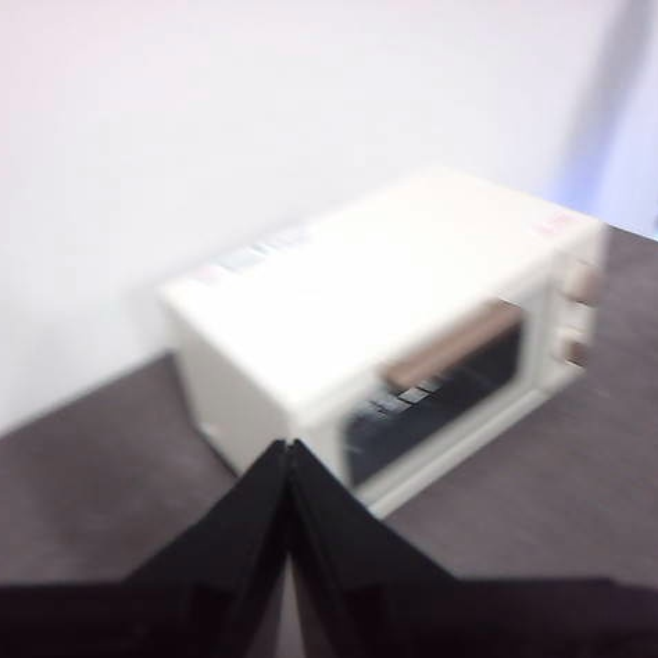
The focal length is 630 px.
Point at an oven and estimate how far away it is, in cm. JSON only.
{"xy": [290, 292], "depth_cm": 53.6}
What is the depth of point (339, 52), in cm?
78.5
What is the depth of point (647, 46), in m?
1.210
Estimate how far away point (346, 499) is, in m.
0.101
